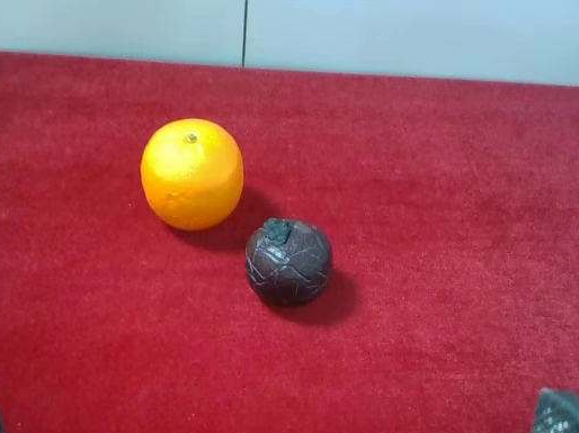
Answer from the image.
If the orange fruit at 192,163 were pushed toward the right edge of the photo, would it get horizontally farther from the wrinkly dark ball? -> No
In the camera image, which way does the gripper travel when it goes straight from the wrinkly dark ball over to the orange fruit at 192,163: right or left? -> Left
